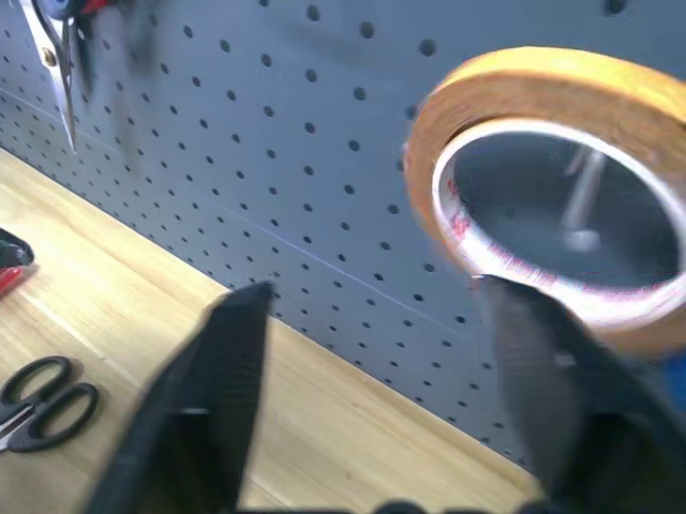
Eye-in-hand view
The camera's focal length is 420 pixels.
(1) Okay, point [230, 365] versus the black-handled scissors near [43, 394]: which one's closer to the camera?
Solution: Point [230, 365].
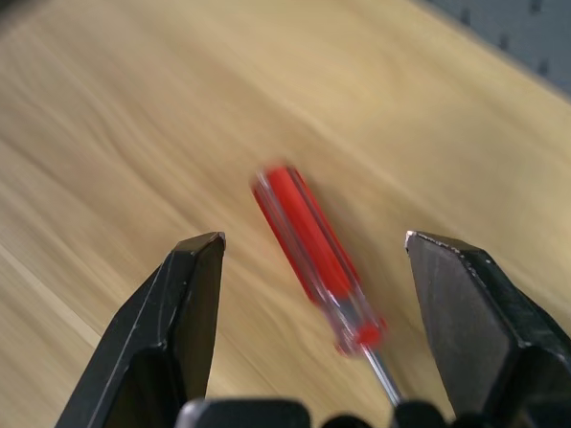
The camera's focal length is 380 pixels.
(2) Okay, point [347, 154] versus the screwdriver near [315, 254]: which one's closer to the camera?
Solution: The screwdriver near [315, 254].
